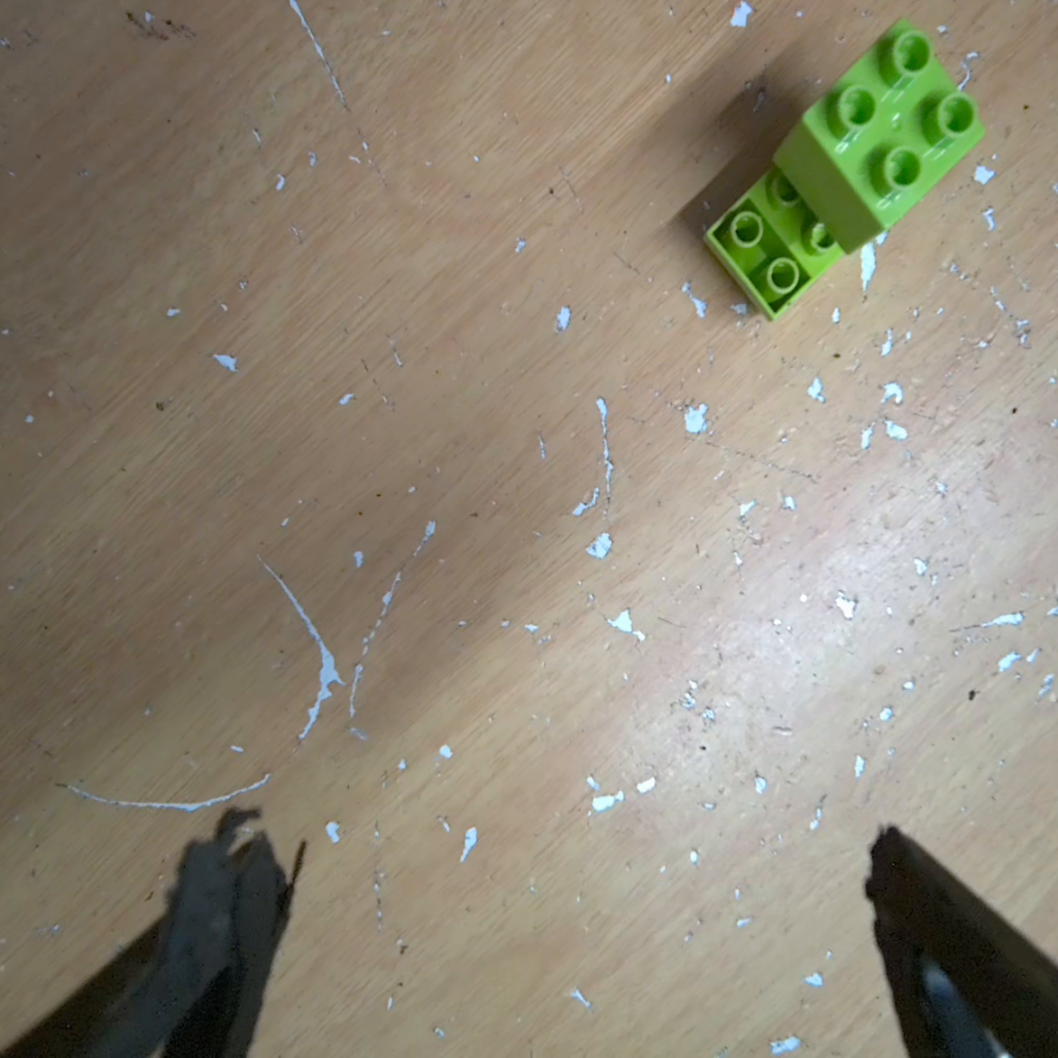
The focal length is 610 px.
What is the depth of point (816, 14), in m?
0.190
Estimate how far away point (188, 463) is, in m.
0.194
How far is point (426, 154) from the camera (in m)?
0.189
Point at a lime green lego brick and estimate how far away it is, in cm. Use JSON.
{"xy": [889, 131], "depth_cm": 14.0}
